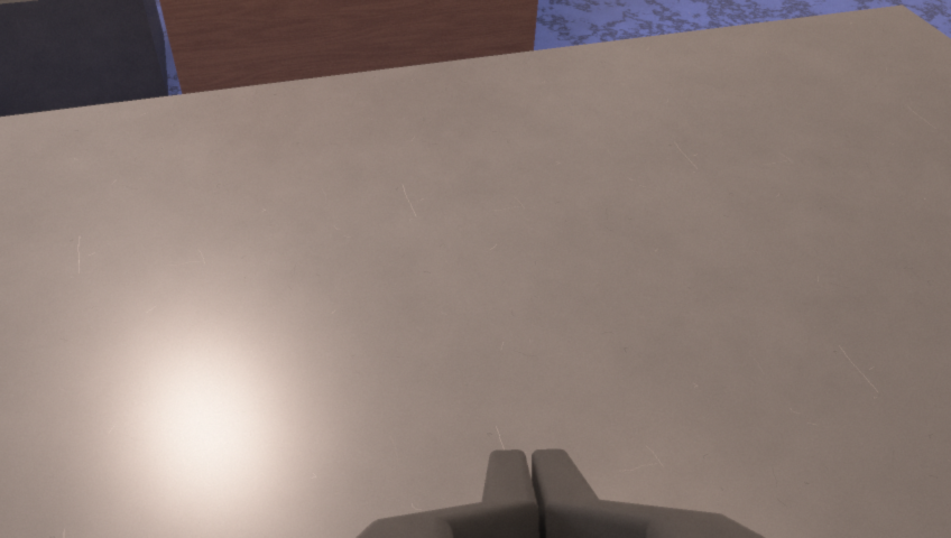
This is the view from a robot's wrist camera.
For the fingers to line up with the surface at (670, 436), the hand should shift 10.7 centimetres right.
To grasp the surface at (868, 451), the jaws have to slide right.
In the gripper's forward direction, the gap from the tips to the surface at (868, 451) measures 33.2 centimetres.
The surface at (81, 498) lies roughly 37.8 centimetres from the fingertips.
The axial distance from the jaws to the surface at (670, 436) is 33.5 centimetres.
